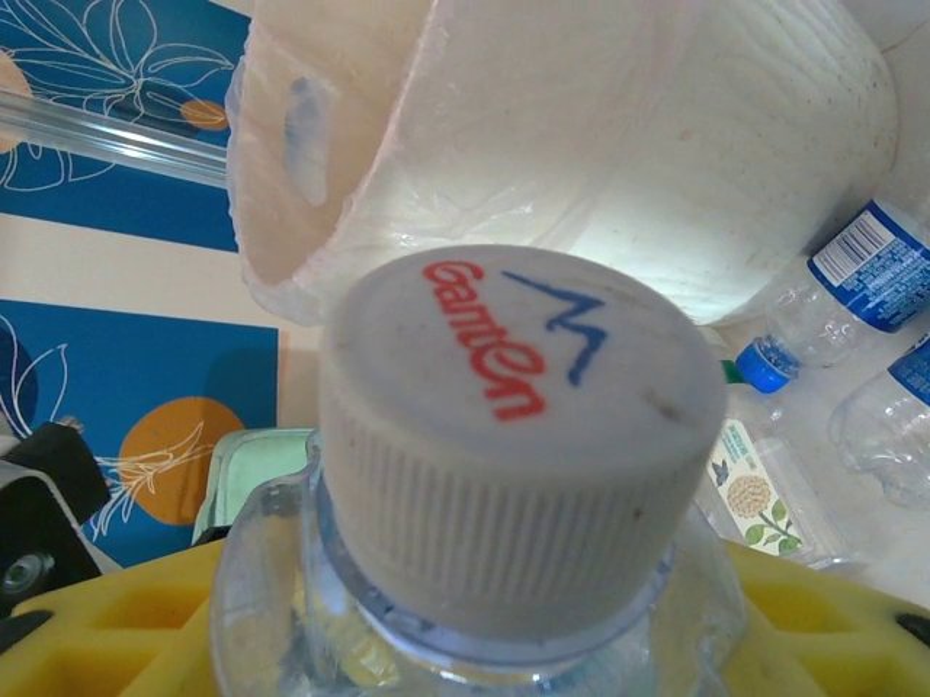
Q1. Not the length, the width: how wide is the barcode in inches? Tell me briefly.
A1. I'd estimate 0.8 inches.

Q2. Identify the one closer to the camera: the blue-capped bottle at 863,286 or the blue cap. Tell me briefly.
A2. The blue-capped bottle is closest.

Q3. I'd like the distance from the camera to the barcode. Use inches. Tell me briefly.
A3. Somewhere near 11.0 inches.

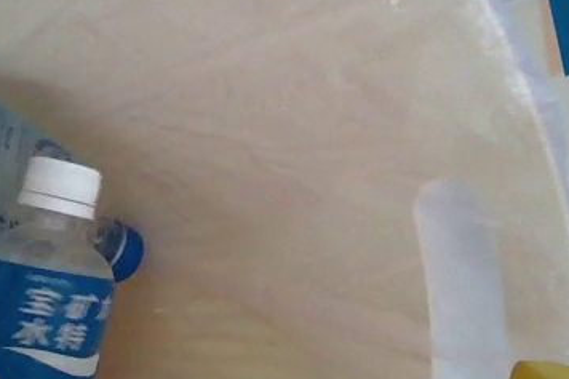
Q4. Not the length, the width: how wide is the cap at 56,186 in inches? Tell me briefly.
A4. I'd estimate 0.8 inches.

Q5. I'd like the distance from the camera to the cap at 56,186. Use inches. Tell me briefly.
A5. Somewhere near 9.7 inches.

